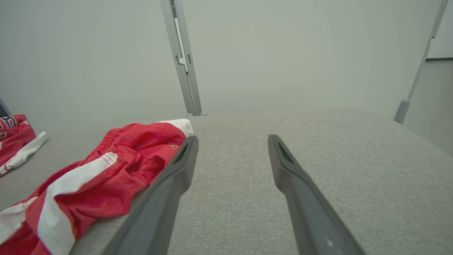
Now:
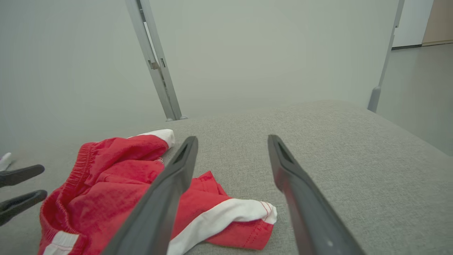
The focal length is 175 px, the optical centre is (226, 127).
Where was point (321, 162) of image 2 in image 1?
[345, 170]
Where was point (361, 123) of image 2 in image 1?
[389, 135]
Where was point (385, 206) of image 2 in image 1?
[409, 220]
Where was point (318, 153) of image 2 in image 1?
[342, 161]
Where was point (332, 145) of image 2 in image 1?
[357, 154]
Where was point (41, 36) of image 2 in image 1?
[79, 26]
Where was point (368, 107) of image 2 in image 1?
[395, 119]
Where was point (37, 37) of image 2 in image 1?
[75, 27]
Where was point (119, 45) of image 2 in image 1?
[149, 40]
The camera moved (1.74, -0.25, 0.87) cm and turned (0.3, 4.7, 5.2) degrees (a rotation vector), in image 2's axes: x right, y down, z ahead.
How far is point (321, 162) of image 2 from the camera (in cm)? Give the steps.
Same point in image 1: (345, 170)
Lens distortion: small
Without the rotation = (345, 170) rotated by (-0.3, -4.7, -5.2) degrees = (328, 159)
Shift in x = 328 - 321 = 7 px, too small to triangulate
Depth by eye ≈ 26.4 cm
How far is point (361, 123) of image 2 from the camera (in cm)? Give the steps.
Same point in image 1: (389, 135)
Lens distortion: too large to triangulate
Depth by eye ≈ 34.5 cm
